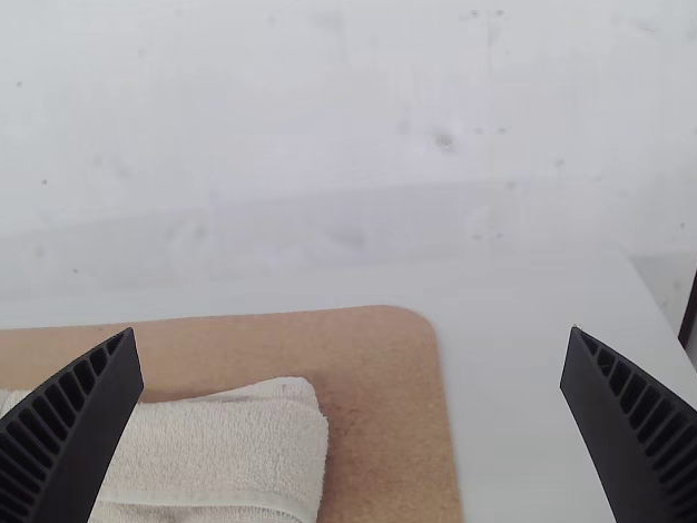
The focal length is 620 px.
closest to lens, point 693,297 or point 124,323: point 124,323
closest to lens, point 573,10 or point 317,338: point 317,338
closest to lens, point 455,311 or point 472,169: point 455,311
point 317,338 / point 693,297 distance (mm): 737
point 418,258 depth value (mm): 829
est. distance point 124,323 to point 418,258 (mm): 454
